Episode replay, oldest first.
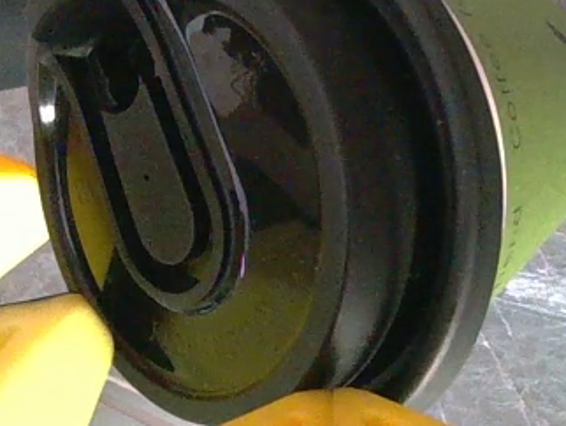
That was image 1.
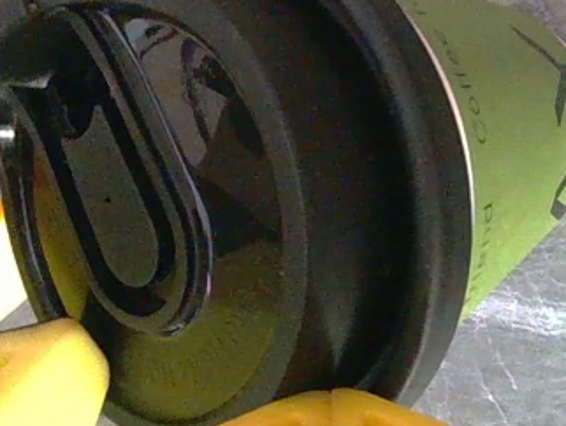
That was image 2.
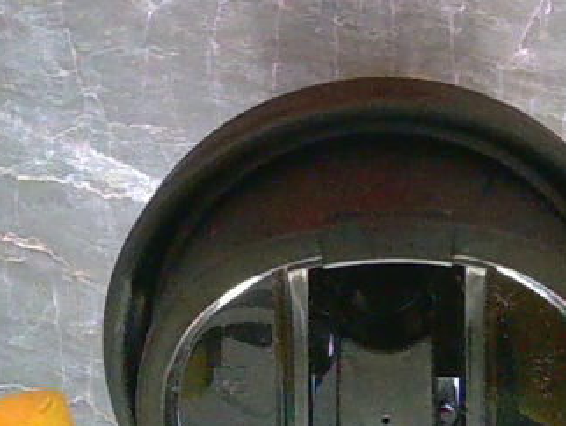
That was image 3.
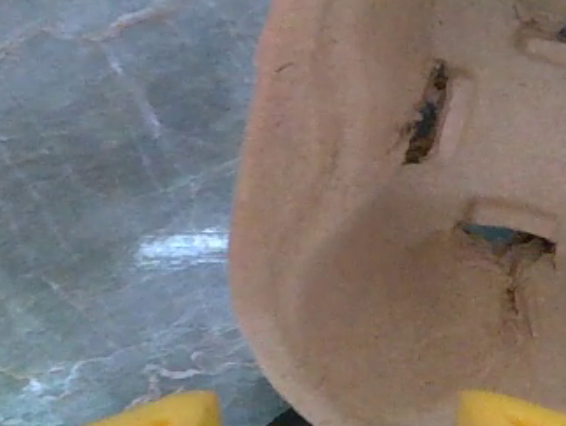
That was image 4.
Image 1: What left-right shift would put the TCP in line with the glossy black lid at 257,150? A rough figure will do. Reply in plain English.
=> Maybe 1 centimetre to the left.
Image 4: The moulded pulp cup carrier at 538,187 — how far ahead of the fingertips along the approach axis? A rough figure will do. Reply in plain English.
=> About 6 centimetres.
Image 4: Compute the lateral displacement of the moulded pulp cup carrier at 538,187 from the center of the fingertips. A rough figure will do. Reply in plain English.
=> Around 4 centimetres to the right.
